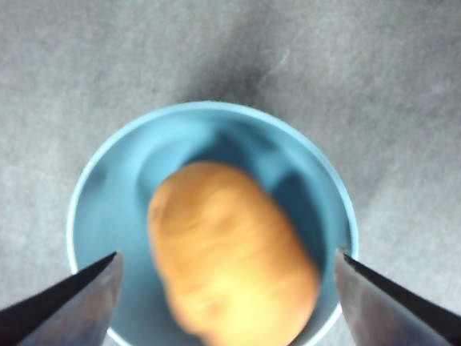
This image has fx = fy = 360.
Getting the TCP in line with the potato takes 0.3 centimetres right and 1.7 centimetres down.
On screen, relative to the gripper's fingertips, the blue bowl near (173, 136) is higher.
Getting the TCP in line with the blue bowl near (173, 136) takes 2.8 centimetres left and 3.5 centimetres up.
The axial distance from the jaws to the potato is 1.3 centimetres.
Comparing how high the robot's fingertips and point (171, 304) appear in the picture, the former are higher.
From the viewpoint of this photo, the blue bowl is 16.9 centimetres away.
